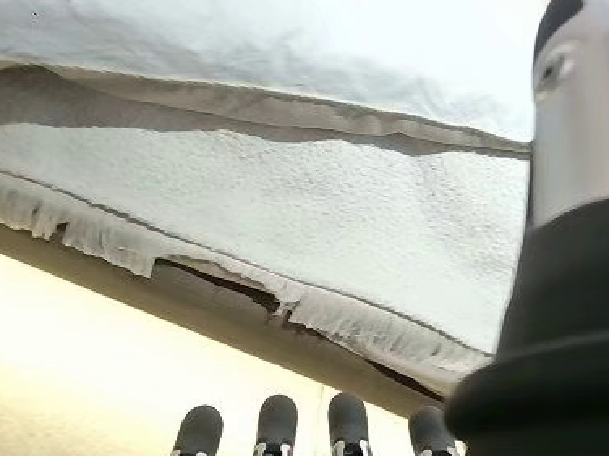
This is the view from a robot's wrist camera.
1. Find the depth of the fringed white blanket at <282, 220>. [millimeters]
roughly 490mm
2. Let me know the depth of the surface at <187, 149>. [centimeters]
roughly 48.6cm
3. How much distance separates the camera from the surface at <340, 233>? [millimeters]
roughly 503mm
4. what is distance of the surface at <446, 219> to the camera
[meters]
roughly 0.541m
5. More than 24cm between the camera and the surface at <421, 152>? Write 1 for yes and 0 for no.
1
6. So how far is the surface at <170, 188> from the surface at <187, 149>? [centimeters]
roughly 4.4cm
